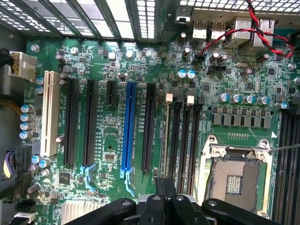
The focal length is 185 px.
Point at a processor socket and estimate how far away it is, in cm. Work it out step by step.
Pixel: (234, 175)
Edge pixels: (199, 169), (270, 178)
Apparent span = √((270 − 199)² + (178 − 169)²) = 72 px
Physical span ≈ 7.8 cm
Depth = focal length × physical span ÷ apparent span = 185 × 7.8 ÷ 72 = 20.0 cm
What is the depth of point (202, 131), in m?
0.198
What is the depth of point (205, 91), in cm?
19.6
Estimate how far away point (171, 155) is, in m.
0.197
